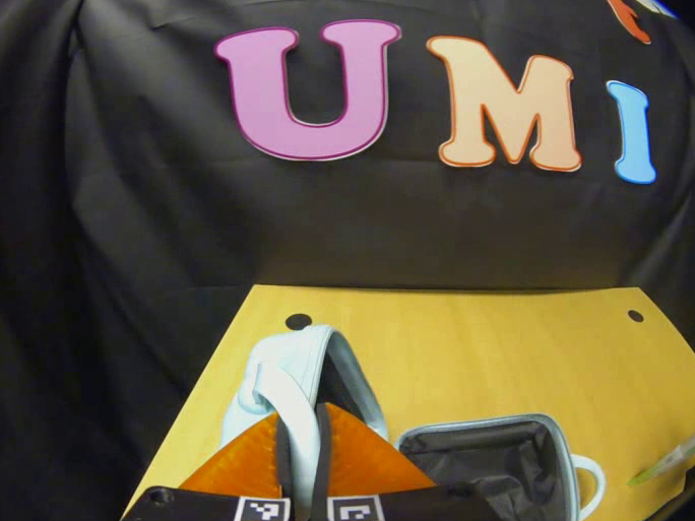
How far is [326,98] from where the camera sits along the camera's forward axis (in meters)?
0.496

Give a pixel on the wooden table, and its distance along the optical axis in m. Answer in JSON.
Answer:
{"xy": [523, 359], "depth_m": 0.510}

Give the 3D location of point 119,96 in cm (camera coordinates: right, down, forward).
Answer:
(-45.0, -39.3, 46.3)

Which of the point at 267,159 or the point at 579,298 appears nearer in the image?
the point at 267,159

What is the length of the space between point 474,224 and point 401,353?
1.067 feet

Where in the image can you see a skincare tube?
(673, 456)

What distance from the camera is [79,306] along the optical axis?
1.756ft

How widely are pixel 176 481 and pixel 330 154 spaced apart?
63.9 cm

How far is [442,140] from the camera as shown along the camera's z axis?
1.762 feet

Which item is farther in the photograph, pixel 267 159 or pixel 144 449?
pixel 144 449

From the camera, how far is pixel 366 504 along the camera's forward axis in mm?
61

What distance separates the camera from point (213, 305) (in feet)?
2.487

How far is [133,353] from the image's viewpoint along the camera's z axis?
2.288ft

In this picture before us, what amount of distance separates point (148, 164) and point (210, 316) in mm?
455

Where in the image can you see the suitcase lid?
(309, 371)

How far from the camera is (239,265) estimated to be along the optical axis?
0.724 m

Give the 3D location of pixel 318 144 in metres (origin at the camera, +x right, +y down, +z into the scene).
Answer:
(-0.047, -0.236, 0.547)

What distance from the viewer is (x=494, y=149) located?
0.539 m

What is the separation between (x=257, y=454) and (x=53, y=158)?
724mm
